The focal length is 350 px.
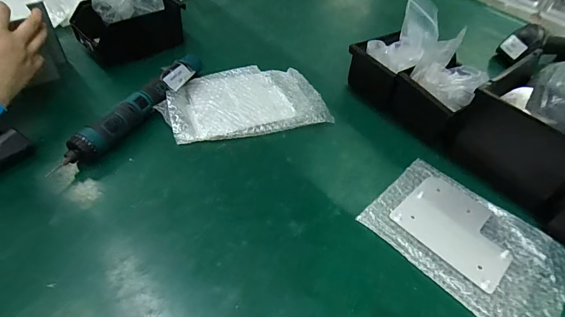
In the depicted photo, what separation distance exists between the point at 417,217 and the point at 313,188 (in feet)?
0.455

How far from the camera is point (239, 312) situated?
1.146 ft

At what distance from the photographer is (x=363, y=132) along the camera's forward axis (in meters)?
0.559

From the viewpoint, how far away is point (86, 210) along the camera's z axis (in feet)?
1.384

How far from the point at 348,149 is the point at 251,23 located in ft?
1.376

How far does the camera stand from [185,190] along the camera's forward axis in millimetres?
458

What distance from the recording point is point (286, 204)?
45.3 centimetres

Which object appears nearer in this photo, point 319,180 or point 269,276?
point 269,276

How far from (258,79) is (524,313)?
490mm

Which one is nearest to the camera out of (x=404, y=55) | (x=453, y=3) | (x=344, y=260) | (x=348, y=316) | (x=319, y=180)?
(x=348, y=316)

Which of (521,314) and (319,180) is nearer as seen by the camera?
(521,314)

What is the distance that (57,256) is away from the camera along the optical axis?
0.383 metres

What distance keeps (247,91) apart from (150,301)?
35.5 cm

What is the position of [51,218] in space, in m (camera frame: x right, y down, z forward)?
(-0.274, 0.071, 0.408)

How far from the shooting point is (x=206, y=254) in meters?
0.396

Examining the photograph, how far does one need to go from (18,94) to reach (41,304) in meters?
0.285

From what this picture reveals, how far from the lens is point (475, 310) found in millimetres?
362

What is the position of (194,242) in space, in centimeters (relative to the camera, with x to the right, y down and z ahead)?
(-10.3, 9.9, 40.6)

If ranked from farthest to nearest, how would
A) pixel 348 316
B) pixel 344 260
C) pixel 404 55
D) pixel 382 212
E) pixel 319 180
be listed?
pixel 404 55
pixel 319 180
pixel 382 212
pixel 344 260
pixel 348 316

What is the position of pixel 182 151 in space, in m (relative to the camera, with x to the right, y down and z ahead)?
(-0.143, -0.011, 0.494)

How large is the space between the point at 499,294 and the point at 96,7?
2.403ft

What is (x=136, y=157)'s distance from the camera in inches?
18.57

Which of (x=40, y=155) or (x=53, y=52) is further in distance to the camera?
(x=53, y=52)
